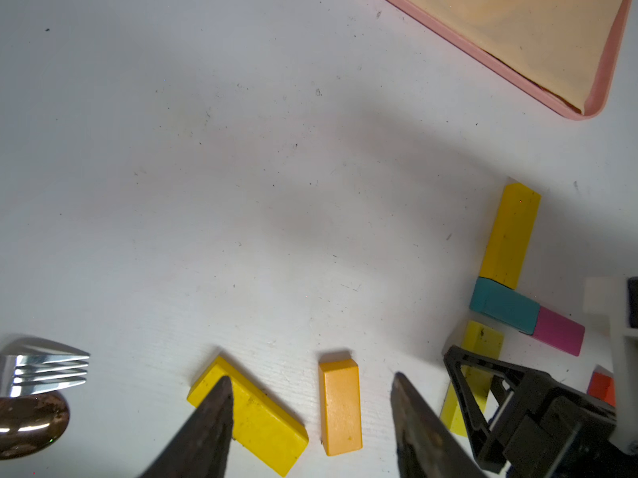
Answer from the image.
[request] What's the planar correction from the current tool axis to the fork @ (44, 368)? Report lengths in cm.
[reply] left 17.2 and down 6.3
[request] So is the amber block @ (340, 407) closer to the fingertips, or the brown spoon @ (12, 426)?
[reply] amber block
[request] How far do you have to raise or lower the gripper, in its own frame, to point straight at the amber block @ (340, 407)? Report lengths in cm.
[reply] down 11.5
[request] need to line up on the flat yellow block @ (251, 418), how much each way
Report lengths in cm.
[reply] left 4.1 and down 10.6
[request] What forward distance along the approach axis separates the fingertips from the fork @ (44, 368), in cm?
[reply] 5.6
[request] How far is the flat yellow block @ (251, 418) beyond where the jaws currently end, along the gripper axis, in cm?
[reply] 5.2
